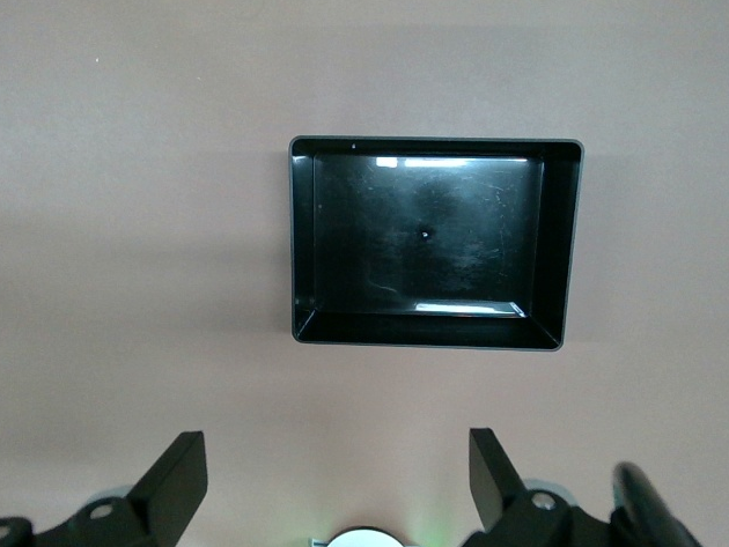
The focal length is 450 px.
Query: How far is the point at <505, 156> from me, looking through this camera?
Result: Around 22.3 in.
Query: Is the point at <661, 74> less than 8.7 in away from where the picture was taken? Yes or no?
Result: No.
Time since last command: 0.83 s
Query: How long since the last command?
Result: 0.83 s
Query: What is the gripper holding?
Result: The gripper is open and isn't holding anything.
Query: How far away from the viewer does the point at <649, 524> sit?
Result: Around 3.6 in.
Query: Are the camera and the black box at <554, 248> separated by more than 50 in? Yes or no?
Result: No.
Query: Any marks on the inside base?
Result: Yes, there are pale scratches and smudges on its glossy base.
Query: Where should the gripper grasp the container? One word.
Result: Rim
